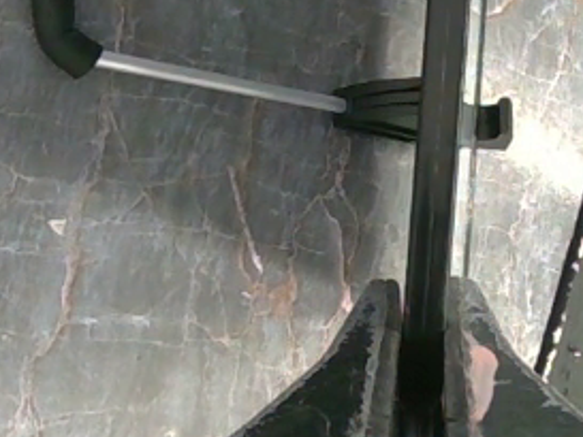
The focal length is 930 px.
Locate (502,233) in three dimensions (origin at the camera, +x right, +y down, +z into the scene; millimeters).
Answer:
(86, 6, 367)

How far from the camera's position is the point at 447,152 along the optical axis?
0.386 ft

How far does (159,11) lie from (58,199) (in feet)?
0.201

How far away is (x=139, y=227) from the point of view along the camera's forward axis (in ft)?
0.891

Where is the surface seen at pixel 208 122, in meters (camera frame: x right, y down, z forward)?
(-0.024, -0.029, 0.284)

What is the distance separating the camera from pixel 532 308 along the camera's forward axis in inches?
14.96

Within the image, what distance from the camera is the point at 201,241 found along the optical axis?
0.283 metres

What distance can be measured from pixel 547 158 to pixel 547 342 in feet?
0.260

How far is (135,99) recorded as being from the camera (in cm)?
26.9

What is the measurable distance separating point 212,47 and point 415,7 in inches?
3.57

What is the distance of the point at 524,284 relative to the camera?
377 mm

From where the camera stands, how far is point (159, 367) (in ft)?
0.905

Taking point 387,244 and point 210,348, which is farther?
point 387,244

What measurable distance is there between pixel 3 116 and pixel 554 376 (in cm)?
25.3

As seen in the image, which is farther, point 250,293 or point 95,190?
point 250,293

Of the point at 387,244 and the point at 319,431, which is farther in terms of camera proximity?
the point at 387,244

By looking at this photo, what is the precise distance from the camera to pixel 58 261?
0.845 feet

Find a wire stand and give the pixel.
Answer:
(154, 69)
